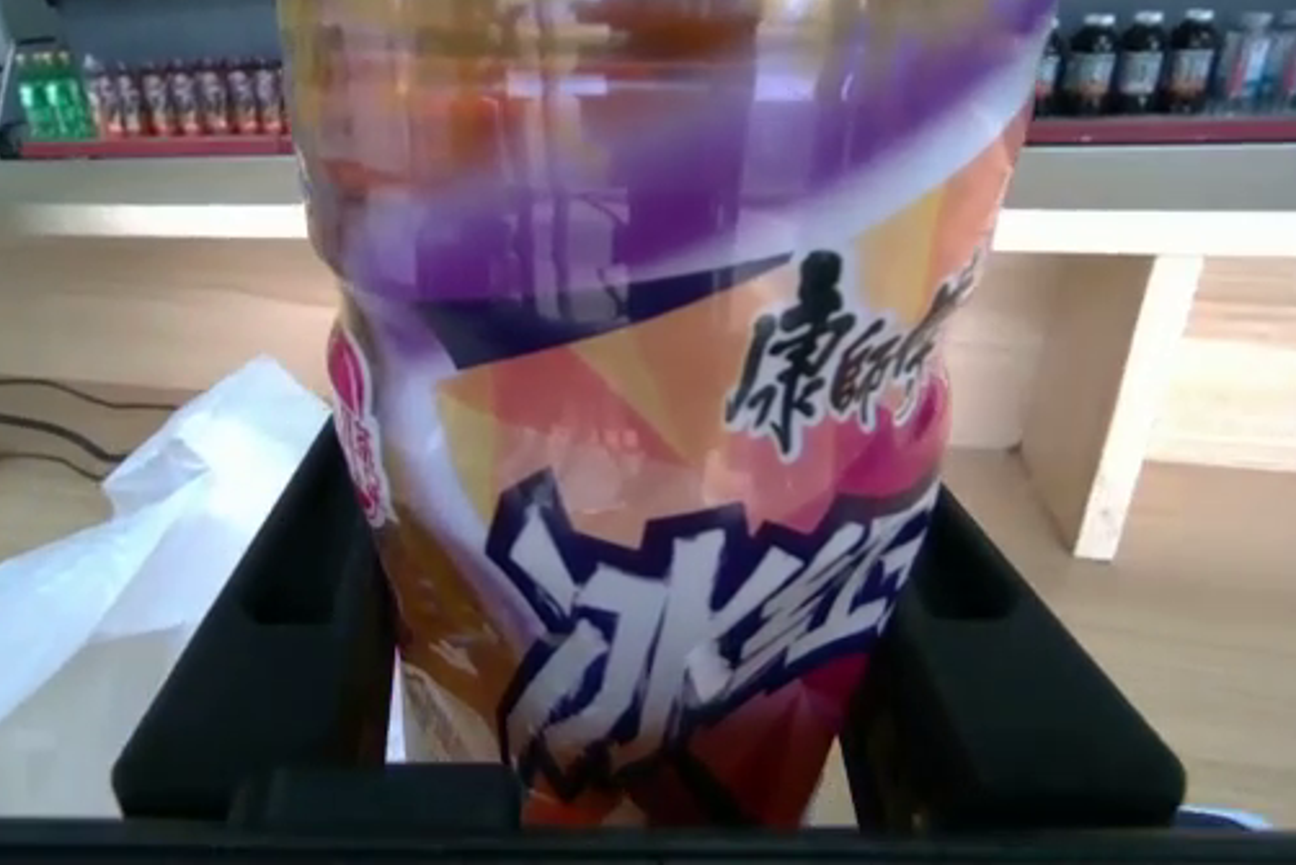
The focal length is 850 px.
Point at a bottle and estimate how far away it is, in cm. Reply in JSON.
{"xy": [1196, 40], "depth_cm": 154.1}
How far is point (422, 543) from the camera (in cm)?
7.7
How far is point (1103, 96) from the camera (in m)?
1.621
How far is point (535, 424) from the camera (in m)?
0.066
